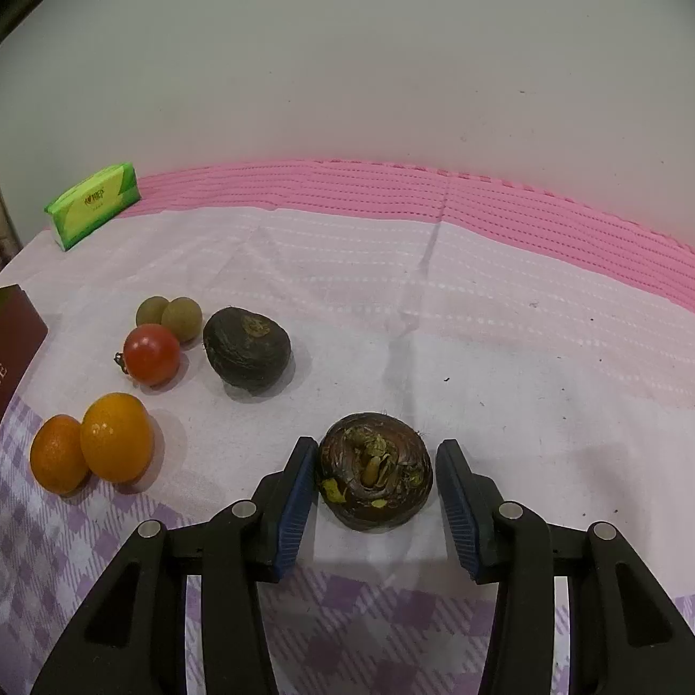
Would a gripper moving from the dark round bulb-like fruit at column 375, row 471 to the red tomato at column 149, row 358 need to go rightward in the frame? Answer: No.
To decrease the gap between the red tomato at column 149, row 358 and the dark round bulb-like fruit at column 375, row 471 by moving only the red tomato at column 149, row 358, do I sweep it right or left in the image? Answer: Right.
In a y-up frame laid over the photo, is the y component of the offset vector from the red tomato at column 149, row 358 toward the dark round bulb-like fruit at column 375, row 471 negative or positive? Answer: Negative.
